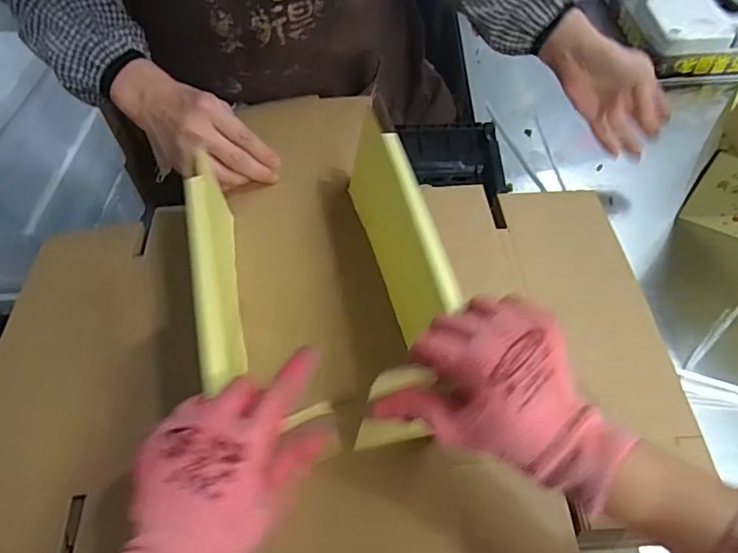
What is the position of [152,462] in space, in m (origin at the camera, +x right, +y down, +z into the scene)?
(-0.111, 0.096, 0.265)

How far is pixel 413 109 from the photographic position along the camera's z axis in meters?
0.733

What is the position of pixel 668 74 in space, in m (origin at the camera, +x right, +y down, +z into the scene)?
(0.455, -0.307, 0.783)

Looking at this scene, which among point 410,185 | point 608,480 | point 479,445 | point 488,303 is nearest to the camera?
point 608,480

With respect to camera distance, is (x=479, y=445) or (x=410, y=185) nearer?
(x=479, y=445)

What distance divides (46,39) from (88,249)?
21.5 cm

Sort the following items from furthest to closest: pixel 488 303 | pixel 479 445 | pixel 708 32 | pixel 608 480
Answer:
pixel 708 32
pixel 488 303
pixel 479 445
pixel 608 480

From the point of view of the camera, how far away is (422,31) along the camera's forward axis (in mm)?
704

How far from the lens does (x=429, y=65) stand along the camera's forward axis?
77.1 cm

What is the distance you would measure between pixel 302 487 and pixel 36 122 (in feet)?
4.081

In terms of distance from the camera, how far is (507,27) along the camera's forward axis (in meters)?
0.569

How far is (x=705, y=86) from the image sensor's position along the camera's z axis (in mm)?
799

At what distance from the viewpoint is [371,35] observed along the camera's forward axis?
23.68 inches

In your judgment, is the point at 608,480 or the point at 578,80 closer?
the point at 608,480

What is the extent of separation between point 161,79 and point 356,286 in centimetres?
29.2

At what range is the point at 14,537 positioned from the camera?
14.76 inches

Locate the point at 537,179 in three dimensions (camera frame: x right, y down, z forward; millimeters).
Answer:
(220, -127, 674)

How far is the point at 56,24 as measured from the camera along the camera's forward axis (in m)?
0.509

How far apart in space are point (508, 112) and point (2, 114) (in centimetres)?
107.5

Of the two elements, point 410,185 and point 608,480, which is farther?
point 410,185

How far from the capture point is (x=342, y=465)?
1.208 ft

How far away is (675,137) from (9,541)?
95.5 cm

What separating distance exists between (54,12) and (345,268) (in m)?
0.383
